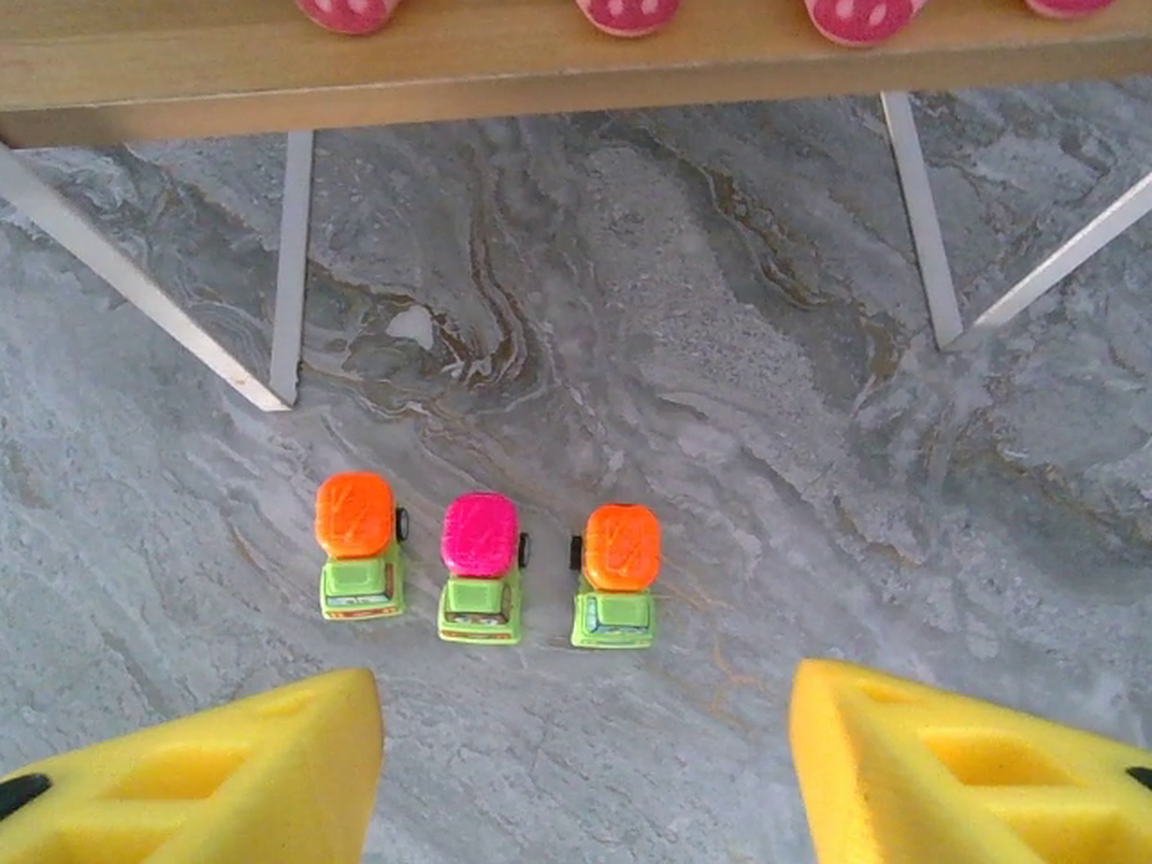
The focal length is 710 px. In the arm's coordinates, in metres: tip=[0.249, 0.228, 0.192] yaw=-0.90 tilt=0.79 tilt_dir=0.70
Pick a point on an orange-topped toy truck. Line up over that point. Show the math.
Orange-topped toy truck: at (618, 549)
Going straight down, the gripper lands at: (600, 692)
Offset right in the picture ≈ 0.008 m
Offset up in the picture ≈ 0.046 m
Picture right, in the arm's axes = (cos(yaw), sin(yaw)) = (cos(-0.90), sin(-0.90)) = (0.622, -0.783)
Picture up, in the arm's axes = (-sin(yaw), cos(yaw)) = (0.783, 0.622)
Move = offset right × picture right + offset up × picture up = 0.008 × (0.622, -0.783) + 0.046 × (0.783, 0.622) = (0.041, 0.022) m
New position = tip + move = (0.249, 0.228) + (0.041, 0.022) = (0.290, 0.250) m
Length of the move = √(0.041² + 0.022²) = 0.047 m
Lined up before moving (within 0.02 m)? 0.047 ≥ 0.02, so no
